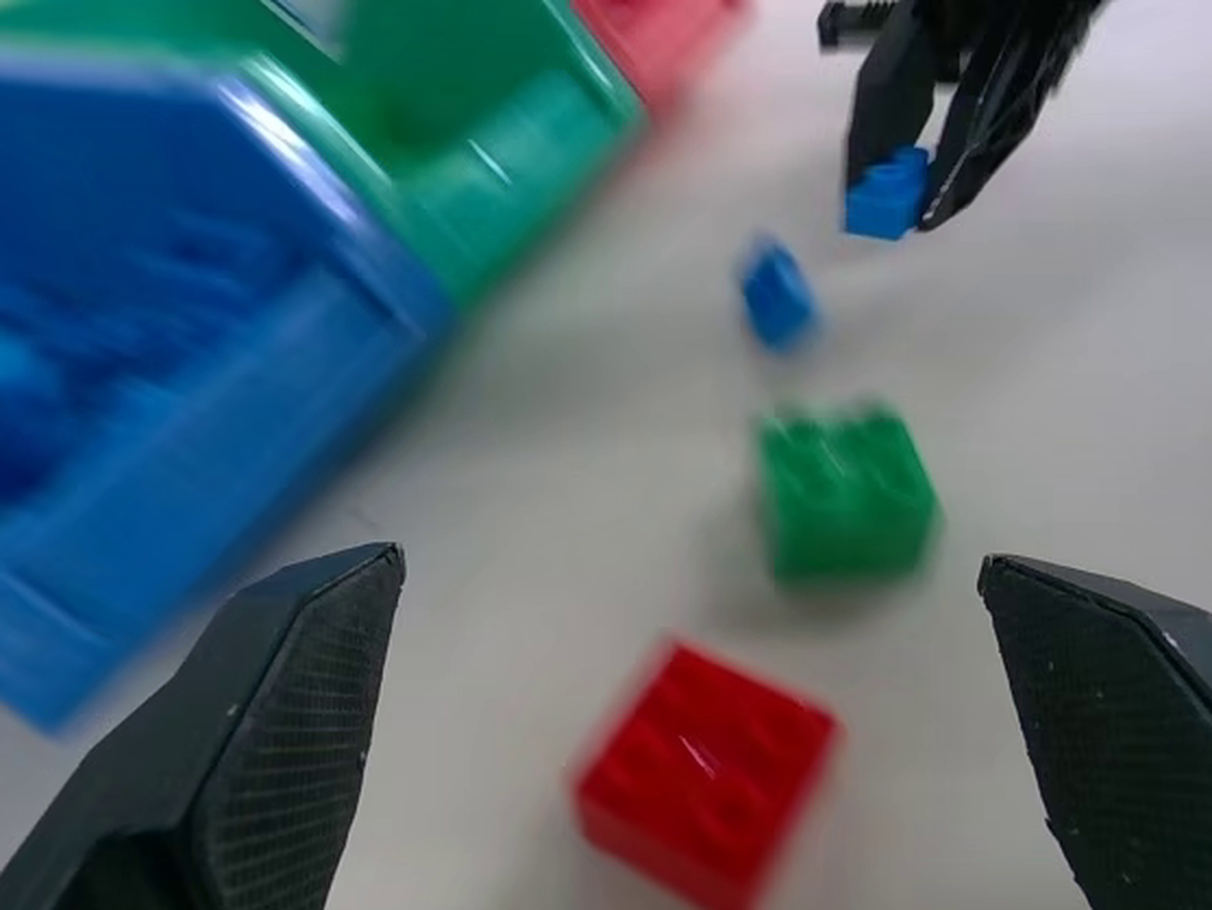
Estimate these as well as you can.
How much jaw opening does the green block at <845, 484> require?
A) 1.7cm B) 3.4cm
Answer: B
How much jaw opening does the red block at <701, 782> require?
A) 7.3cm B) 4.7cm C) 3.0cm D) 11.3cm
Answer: C
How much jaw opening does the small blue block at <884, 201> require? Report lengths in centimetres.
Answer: 1.7cm.
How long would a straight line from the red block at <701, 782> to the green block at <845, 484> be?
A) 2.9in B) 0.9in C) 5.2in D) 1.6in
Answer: A
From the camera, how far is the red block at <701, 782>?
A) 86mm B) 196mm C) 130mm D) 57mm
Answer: C
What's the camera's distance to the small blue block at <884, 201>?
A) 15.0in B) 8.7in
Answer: B
